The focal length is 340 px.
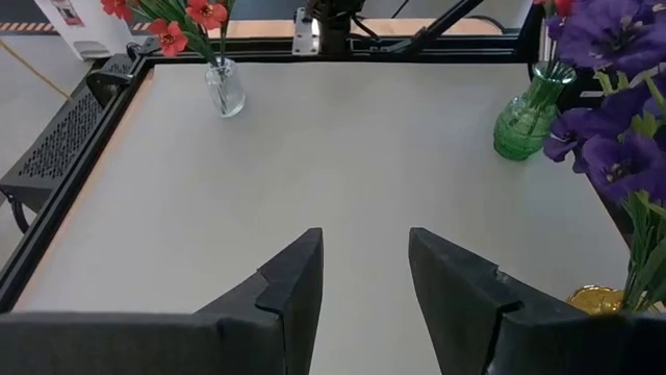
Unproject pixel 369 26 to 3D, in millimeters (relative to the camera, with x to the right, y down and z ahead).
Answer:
(74, -355, 725)

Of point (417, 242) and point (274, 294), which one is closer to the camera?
point (274, 294)

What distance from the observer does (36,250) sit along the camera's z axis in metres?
0.416

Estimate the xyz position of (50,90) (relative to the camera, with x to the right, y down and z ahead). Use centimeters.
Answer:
(-172.0, -60.8, 200.8)

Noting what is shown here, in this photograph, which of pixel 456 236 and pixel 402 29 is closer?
pixel 456 236

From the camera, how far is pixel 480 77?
627 mm

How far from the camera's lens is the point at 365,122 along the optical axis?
553 millimetres

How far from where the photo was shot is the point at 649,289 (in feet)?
0.713

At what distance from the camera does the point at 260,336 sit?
0.157ft

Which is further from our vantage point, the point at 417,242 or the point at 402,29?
the point at 402,29

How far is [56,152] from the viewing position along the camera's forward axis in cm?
92.4

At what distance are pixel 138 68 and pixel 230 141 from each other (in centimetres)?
28.8

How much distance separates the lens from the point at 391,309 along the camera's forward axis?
0.369 m

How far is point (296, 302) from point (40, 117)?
2.467 meters

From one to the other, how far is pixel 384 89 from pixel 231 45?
1.083 ft

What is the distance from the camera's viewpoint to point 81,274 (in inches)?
15.43

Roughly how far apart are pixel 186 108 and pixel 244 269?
1.087ft
